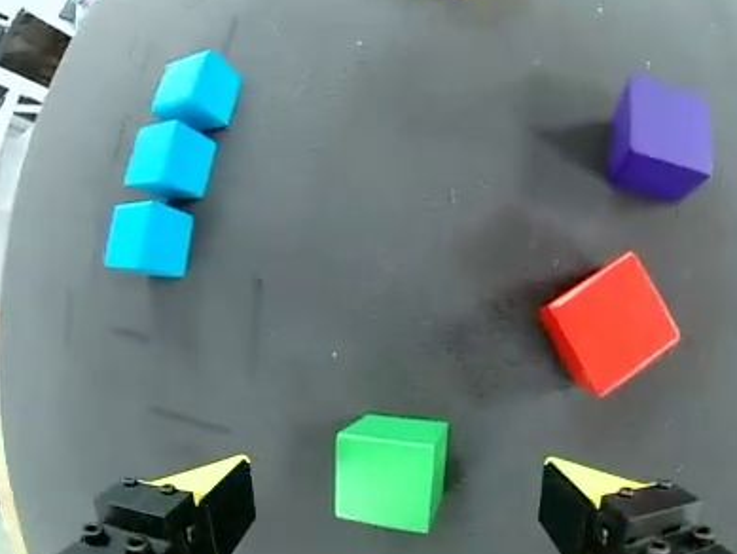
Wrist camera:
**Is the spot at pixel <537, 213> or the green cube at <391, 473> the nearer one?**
The green cube at <391, 473>.

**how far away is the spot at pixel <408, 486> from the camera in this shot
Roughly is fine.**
10 cm.

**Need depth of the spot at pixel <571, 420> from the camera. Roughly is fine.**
12 cm.

